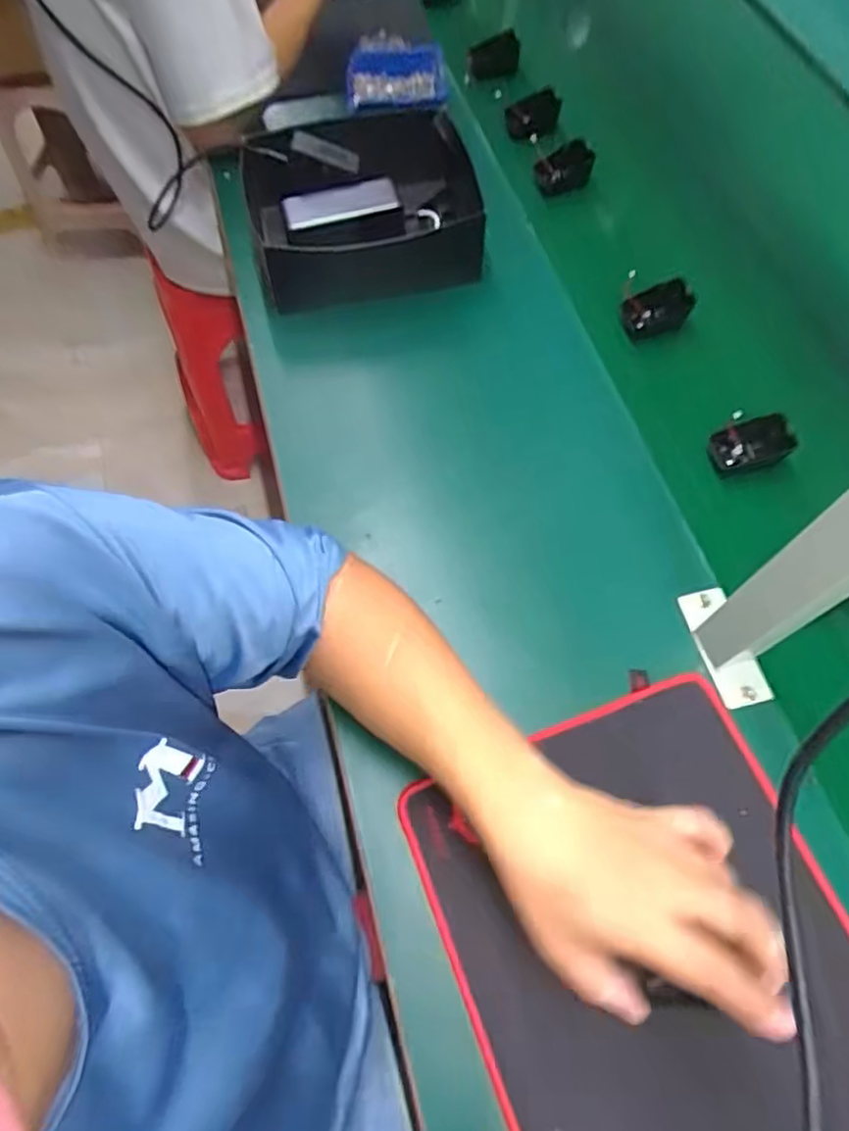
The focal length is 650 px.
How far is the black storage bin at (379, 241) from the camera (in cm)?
69.2
